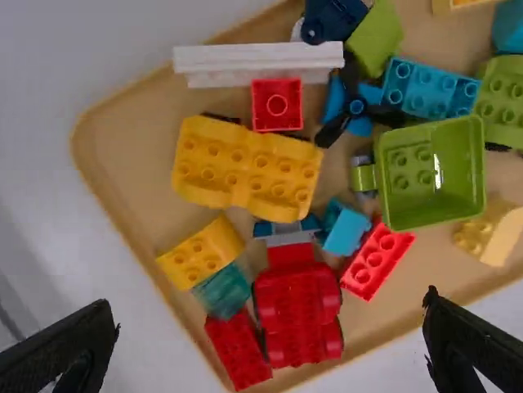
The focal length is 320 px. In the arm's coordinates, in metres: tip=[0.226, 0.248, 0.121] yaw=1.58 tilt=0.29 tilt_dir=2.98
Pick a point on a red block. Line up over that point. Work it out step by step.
Red block: at (276, 97)
Going straight down, the gripper lands at: (260, 220)
Error right in the image ≈ 0.012 m
Error up in the image ≈ 0.080 m
Image right, in the arm's axes = (cos(yaw), sin(yaw)) = (cos(1.58), sin(1.58)) = (-0.009, 1.000)
Image up, in the arm's axes = (-sin(yaw), cos(yaw)) = (-1.000, -0.009)
Move = error right × image right + error up × image up = 0.012 × (-0.009, 1.000) + 0.080 × (-1.000, -0.009) = (-0.080, 0.011) m
New position = tip + move = (0.226, 0.248) + (-0.080, 0.011) = (0.146, 0.259) m
Length of the move = √((-0.080)² + 0.011²) = 0.081 m
Lined up before moving (within 0.02 m)? 0.081 ≥ 0.02, so no
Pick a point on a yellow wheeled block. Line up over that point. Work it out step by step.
Yellow wheeled block: at (227, 164)
Going straight down, the gripper lands at: (260, 220)
Error right in the image ≈ -0.021 m
Error up in the image ≈ 0.038 m
Image right, in the arm's axes = (cos(yaw), sin(yaw)) = (cos(1.58), sin(1.58)) = (-0.009, 1.000)
Image up, in the arm's axes = (-sin(yaw), cos(yaw)) = (-1.000, -0.009)
Move = error right × image right + error up × image up = -0.021 × (-0.009, 1.000) + 0.038 × (-1.000, -0.009) = (-0.038, -0.021) m
New position = tip + move = (0.226, 0.248) + (-0.038, -0.021) = (0.188, 0.227) m
Length of the move = √((-0.038)² + (-0.021)²) = 0.043 m
Lined up before moving (within 0.02 m)? 0.043 ≥ 0.02, so no
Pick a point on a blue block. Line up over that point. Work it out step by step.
Blue block: at (426, 92)
Going straight down, the gripper lands at: (260, 220)
Error right in the image ≈ 0.113 m
Error up in the image ≈ 0.085 m
Image right, in the arm's axes = (cos(yaw), sin(yaw)) = (cos(1.58), sin(1.58)) = (-0.009, 1.000)
Image up, in the arm's axes = (-sin(yaw), cos(yaw)) = (-1.000, -0.009)
Move = error right × image right + error up × image up = 0.113 × (-0.009, 1.000) + 0.085 × (-1.000, -0.009) = (-0.086, 0.112) m
New position = tip + move = (0.226, 0.248) + (-0.086, 0.112) = (0.140, 0.360) m
Length of the move = √((-0.086)² + 0.112²) = 0.141 m
Lined up before moving (within 0.02 m)? 0.141 ≥ 0.02, so no
